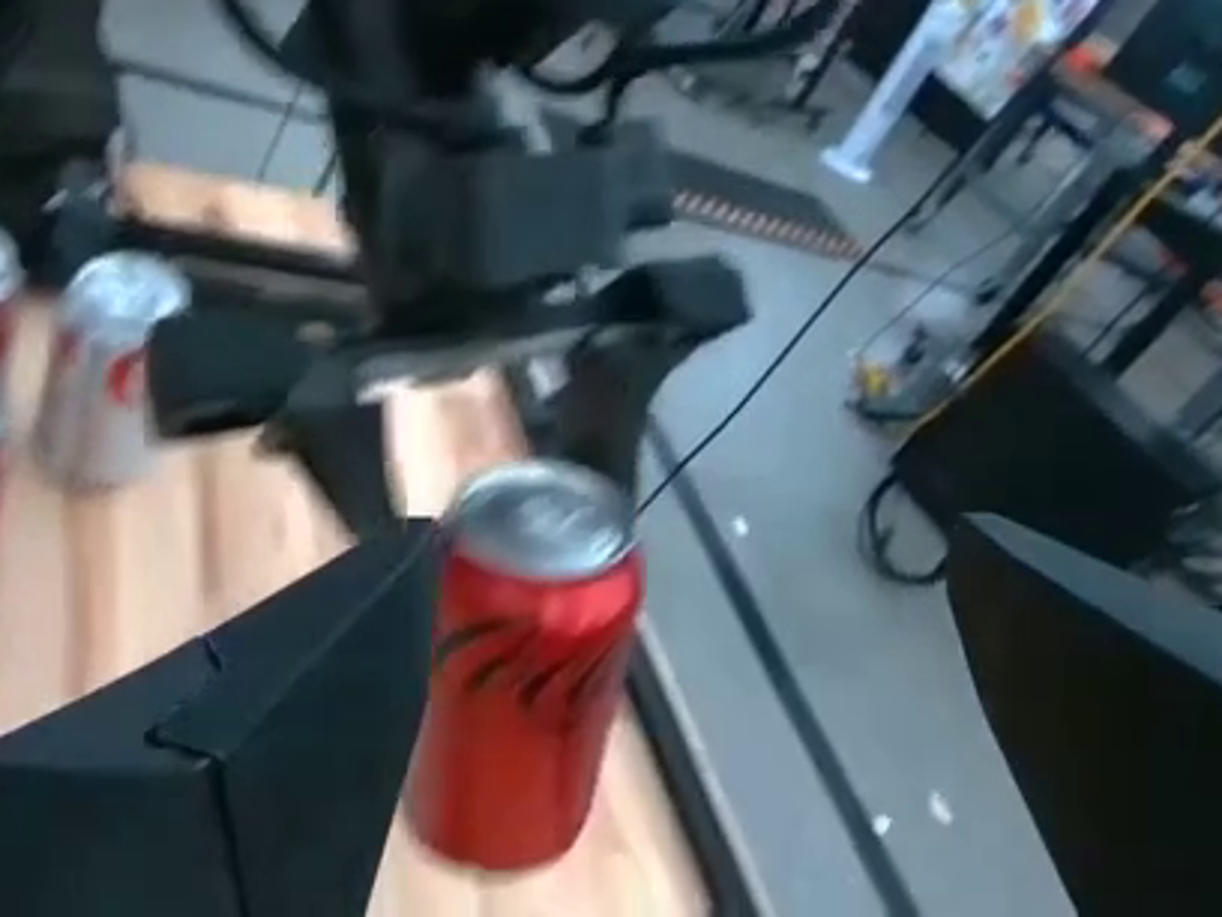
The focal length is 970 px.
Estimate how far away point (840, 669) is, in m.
2.062
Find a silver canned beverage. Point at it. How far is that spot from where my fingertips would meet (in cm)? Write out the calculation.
Where the fingertips would meet: pixel (710, 550), depth ≈ 10.9 cm
Silver canned beverage: pixel (94, 439), depth ≈ 52.2 cm
Ahead = object depth - fingertip depth = 52.2 - 10.9 = 41.3 cm
Right of the fingertips ≈ -29.2 cm
Down from the fingertips ≈ 1.1 cm
Total distance = sqrt(ahead^2 + right^2 + down^2) = sqrt(41.3^2 + (-29.2)^2 + 1.1^2) = 50.6 cm
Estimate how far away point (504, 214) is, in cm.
24.0
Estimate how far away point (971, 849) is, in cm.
183.7
